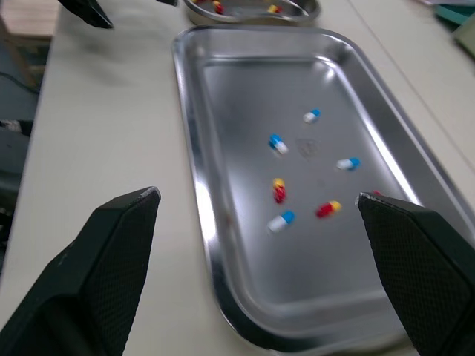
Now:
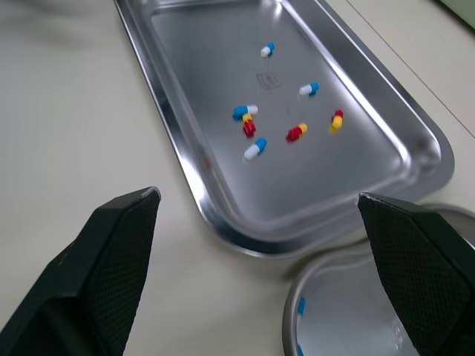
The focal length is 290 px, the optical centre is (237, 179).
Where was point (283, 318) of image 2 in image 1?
out of view
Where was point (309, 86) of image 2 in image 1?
[349, 161]
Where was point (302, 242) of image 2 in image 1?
[314, 343]
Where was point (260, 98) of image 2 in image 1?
[296, 165]
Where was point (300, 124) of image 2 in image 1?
[333, 202]
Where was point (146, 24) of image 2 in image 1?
[198, 74]
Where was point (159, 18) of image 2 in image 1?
[211, 70]
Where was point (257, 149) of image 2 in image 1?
[284, 222]
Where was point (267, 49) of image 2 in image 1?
[312, 115]
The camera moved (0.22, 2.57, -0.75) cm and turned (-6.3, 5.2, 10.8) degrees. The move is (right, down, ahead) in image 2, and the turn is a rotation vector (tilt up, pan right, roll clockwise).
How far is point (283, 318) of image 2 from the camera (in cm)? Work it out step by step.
In image 1: out of view, so can't triangulate
Depth by eye ≈ 16.6 cm
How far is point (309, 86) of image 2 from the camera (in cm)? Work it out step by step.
In image 1: (349, 161)
Lens distortion: small
Corrected for the turn = (349, 161) rotated by (6.3, -5.2, -10.8) degrees = (313, 112)
Parallax in y = 112 − 86 = 26 px
Pixels from centre = 112 − 179 = -67 px
Depth = (focal length × move down − pixels from centre × move ahead) ÷ parallax = (290 × 2.57 − (-67) × (-0.75)) ÷ 26 = (745.3 − 50.25) ÷ 26 = 695.05 ÷ 26 = 26.7 cm
